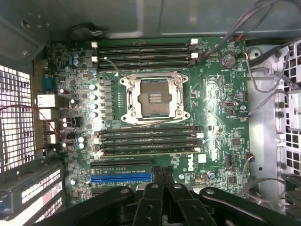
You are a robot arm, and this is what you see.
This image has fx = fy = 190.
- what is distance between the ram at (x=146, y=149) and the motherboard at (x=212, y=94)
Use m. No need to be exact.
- Roughly 0.13 m.
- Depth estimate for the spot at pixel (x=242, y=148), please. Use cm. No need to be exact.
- 28 cm, roughly.
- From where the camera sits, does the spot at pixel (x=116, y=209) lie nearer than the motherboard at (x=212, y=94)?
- yes
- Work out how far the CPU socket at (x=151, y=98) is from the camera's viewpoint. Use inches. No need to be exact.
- Maybe 11 in.
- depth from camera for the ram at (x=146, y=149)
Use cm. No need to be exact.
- It's roughly 28 cm from the lens.
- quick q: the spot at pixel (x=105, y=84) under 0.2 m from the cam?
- no
